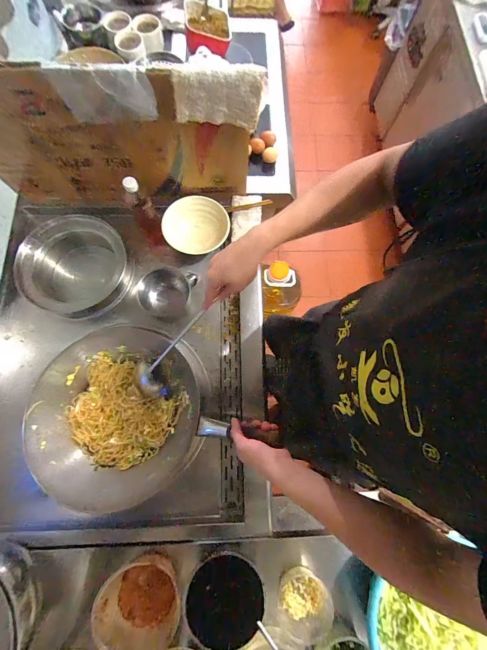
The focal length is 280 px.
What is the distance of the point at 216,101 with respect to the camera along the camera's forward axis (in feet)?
1.93

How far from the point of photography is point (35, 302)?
31.27 inches

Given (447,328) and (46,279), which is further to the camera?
(46,279)

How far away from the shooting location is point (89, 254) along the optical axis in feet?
3.04

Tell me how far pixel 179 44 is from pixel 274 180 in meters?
0.74

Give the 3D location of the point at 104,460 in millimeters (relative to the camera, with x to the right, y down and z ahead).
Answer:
(-342, 334, 685)

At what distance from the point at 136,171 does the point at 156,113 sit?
242mm

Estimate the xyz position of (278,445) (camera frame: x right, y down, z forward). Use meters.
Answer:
(0.066, 0.224, 0.520)

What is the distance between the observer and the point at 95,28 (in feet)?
3.26

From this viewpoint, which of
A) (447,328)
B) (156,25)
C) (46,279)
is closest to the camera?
(447,328)

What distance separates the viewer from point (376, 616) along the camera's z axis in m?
0.59

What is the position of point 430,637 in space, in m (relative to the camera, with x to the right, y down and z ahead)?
(0.371, 0.618, 0.550)

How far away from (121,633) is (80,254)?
38.19 inches

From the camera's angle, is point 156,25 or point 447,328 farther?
point 156,25

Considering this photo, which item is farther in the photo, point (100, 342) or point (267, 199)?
point (267, 199)

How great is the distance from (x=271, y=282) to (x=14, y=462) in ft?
3.53

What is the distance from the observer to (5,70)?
541mm

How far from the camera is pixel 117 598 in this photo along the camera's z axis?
60.2cm

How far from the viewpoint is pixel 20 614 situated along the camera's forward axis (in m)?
0.56

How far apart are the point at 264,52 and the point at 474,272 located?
4.523ft

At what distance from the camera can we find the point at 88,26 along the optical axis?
3.243 ft

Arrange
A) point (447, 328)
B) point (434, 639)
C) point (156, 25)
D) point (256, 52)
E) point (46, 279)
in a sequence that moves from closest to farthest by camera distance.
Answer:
point (447, 328), point (434, 639), point (46, 279), point (156, 25), point (256, 52)

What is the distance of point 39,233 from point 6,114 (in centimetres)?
30.0
